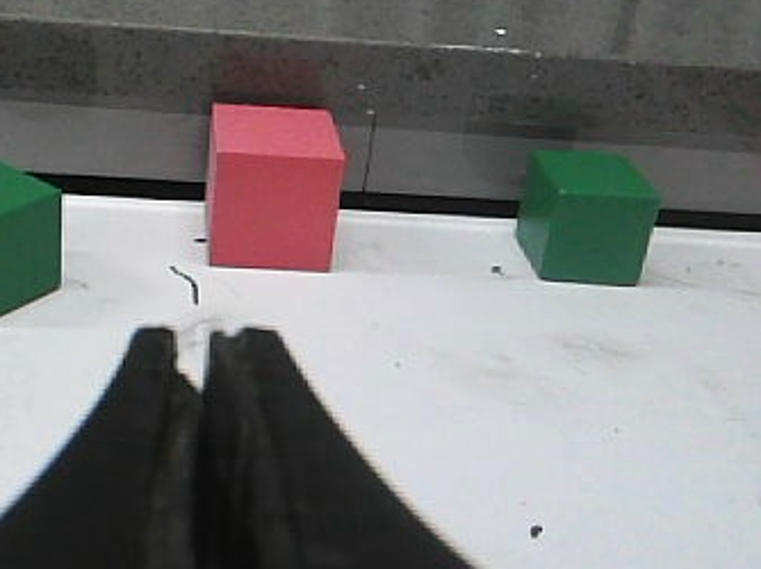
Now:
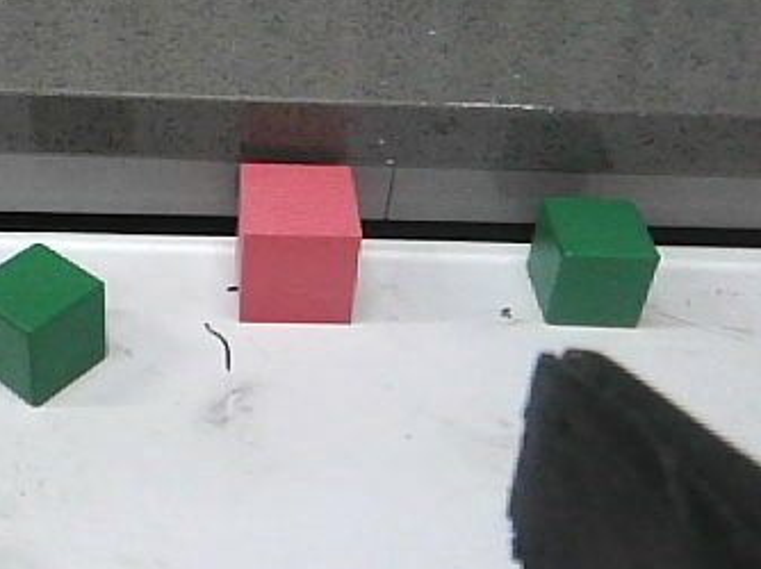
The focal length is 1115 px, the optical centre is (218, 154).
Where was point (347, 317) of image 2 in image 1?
[326, 265]
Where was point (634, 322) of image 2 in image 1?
[634, 281]
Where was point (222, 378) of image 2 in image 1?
[188, 311]
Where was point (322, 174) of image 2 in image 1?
[300, 115]
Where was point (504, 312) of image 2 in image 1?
[495, 270]
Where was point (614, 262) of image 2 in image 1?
[612, 203]
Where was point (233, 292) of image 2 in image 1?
[202, 241]
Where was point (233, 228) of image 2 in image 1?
[202, 188]
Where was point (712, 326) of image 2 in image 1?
[717, 288]
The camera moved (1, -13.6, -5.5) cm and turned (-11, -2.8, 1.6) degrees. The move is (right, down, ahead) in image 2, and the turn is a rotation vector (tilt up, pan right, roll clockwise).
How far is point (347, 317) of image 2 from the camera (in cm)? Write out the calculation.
Match in image 1: (326, 265)
Lens distortion: small
Corrected for the turn = (326, 265) rotated by (11, 2.8, -1.6) degrees = (381, 46)
Parallax in y = 46 - 317 = -271 px
Pixels from centre = 46 - 154 = -108 px
Depth = (focal length · move down - pixels from centre · move ahead) / parallax = (1115 · (-13.6) - (-108) · (-5.5)) / (-271) = (-15164 - 594) / (-271) = -15758 / (-271) = 58.1 cm
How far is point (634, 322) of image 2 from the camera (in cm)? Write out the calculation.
Match in image 1: (634, 281)
Lens distortion: small
Corrected for the turn = (634, 281) rotated by (11, 2.8, -1.6) degrees = (697, 54)
Parallax in y = 54 - 322 = -268 px
Pixels from centre = 54 - 154 = -100 px
Depth = (focal length · move down - pixels from centre · move ahead) / parallax = (1115 · (-13.6) - (-100) · (-5.5)) / (-268) = (-15164 - 550) / (-268) = -15714 / (-268) = 58.6 cm
